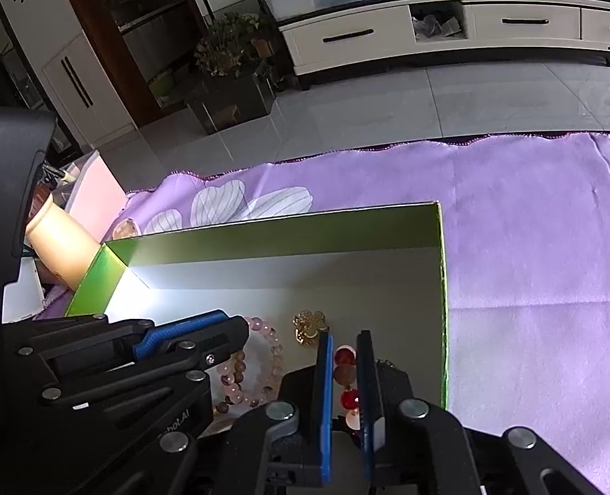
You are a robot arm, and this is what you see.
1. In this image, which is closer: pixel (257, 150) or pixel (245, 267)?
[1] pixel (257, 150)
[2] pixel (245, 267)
2
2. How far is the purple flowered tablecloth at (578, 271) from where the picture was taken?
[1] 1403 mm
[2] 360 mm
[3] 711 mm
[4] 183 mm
4
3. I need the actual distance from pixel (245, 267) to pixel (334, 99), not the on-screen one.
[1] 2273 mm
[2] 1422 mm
2
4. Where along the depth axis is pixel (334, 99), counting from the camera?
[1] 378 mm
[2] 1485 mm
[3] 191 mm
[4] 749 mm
2
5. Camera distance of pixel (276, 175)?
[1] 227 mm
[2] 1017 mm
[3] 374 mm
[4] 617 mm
3
